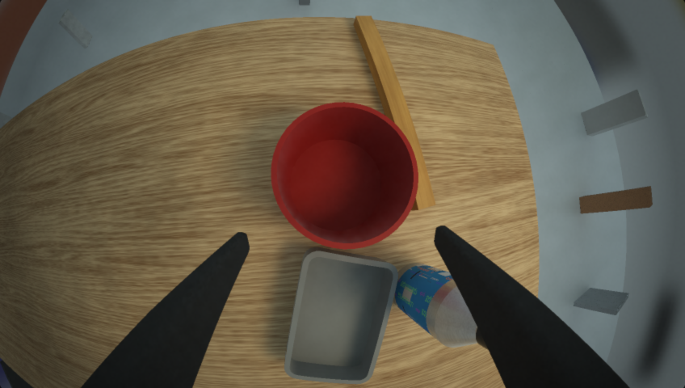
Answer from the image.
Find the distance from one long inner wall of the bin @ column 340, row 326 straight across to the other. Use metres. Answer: 0.09 metres.
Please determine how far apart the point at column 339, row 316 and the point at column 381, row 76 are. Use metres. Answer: 0.29 metres.
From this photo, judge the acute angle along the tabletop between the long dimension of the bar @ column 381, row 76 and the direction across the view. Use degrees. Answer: 76 degrees.
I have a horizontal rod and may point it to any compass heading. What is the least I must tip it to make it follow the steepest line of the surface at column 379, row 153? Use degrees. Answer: 80 degrees.
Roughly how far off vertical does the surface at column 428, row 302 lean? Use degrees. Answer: 0 degrees.
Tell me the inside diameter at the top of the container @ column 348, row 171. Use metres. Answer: 0.12 metres.
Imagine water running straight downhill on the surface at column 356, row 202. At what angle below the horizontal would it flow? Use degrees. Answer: 0 degrees.
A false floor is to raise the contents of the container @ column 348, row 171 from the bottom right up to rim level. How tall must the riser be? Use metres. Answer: 0.07 metres.
